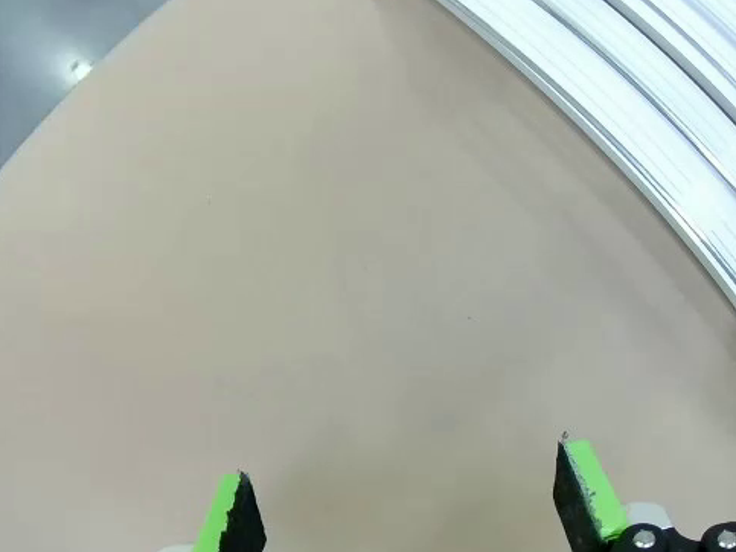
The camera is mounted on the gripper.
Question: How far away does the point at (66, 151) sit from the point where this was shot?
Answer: 12.1 in

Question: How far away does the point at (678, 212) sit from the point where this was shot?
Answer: 8.9 in

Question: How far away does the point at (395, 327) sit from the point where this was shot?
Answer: 9.8 in

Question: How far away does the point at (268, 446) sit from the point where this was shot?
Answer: 9.9 in

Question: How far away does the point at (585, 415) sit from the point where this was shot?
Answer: 8.9 in

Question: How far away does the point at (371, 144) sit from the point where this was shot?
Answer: 10.5 in

